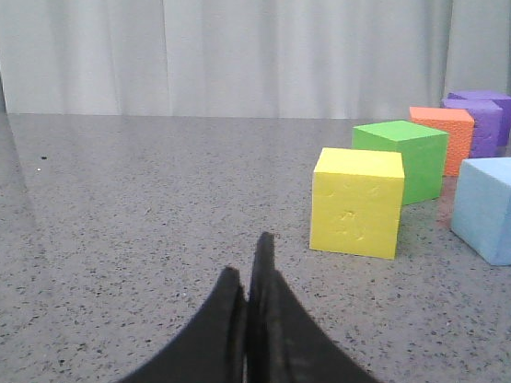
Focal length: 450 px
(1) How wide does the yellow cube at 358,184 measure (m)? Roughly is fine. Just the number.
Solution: 0.06
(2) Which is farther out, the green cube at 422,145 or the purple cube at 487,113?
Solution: purple cube
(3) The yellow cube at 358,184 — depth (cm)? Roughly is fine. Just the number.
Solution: 30
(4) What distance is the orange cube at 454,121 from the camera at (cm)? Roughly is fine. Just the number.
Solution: 46
